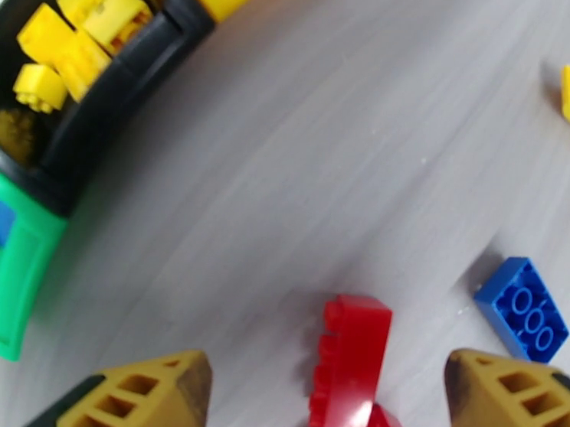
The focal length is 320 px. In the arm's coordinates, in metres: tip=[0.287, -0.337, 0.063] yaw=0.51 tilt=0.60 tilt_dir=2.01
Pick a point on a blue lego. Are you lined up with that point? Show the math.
Blue lego: at (515, 302)
Going straight down, the gripper lands at: (322, 345)
Error right in the image ≈ 0.101 m
Error up in the image ≈ 0.010 m
Image right, in the arm's axes = (cos(yaw), sin(yaw)) = (cos(0.51), sin(0.51)) = (0.873, 0.488)
Image up, in the arm's axes = (-sin(yaw), cos(yaw)) = (-0.488, 0.873)
Move = error right * image right + error up * image up = 0.101 * (0.873, 0.488) + 0.010 * (-0.488, 0.873) = (0.083, 0.058) m
New position = tip + move = (0.287, -0.337) + (0.083, 0.058) = (0.370, -0.279) m
Distance to move = sqrt(0.083^2 + 0.058^2) = 0.101 m
Lined up (within 0.02 m)? 0.101 >= 0.02, so no
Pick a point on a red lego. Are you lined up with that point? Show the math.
Red lego: at (352, 352)
Going straight down, the gripper lands at: (322, 345)
Error right in the image ≈ 0.010 m
Error up in the image ≈ 0.000 m
Image right, in the arm's axes = (cos(yaw), sin(yaw)) = (cos(0.51), sin(0.51)) = (0.873, 0.488)
Image up, in the arm's axes = (-sin(yaw), cos(yaw)) = (-0.488, 0.873)
Move = error right * image right + error up * image up = 0.010 * (0.873, 0.488) + 0.000 * (-0.488, 0.873) = (0.009, 0.005) m
New position = tip + move = (0.287, -0.337) + (0.009, 0.005) = (0.296, -0.332) m
Distance to move = sqrt(0.009^2 + 0.005^2) = 0.010 m
Lined up (within 0.02 m)? 0.010 < 0.02, so yes
